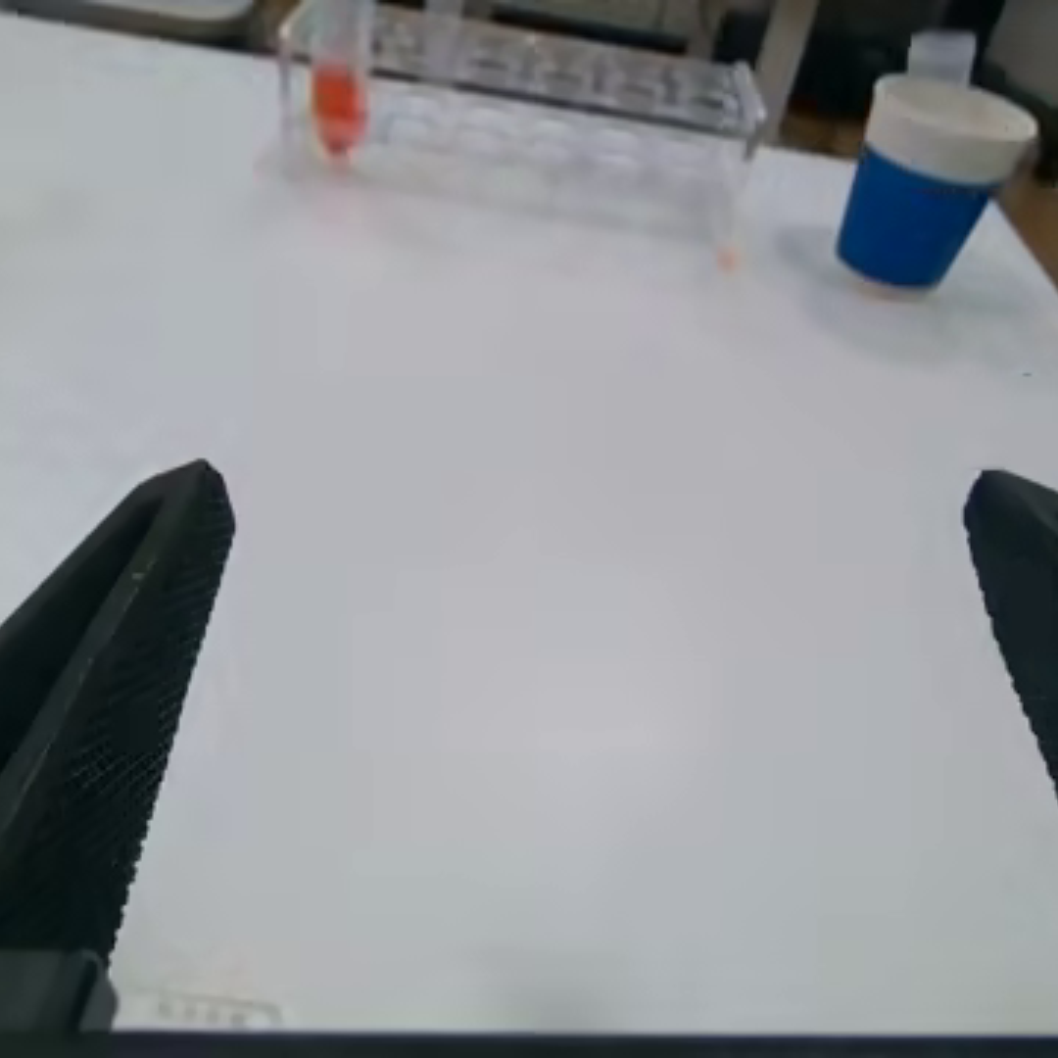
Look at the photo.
1. Does the cup near (950, 136) fit in 9 cm of space side to side? (yes/no)
Yes
2. From the image, estimate how long the cup near (950, 136) really is. In centimetres, please. Just the number.
10.1
3. Report the depth value at the cup near (950, 136). In centimetres, please. Just the number.
43.6
